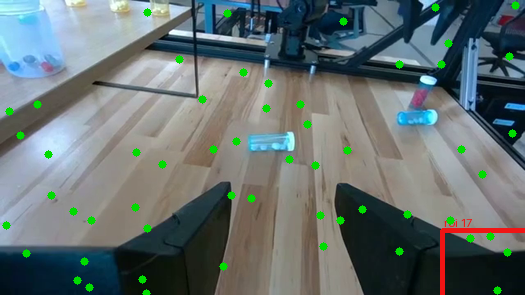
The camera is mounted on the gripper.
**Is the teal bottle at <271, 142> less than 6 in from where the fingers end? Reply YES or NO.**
NO.

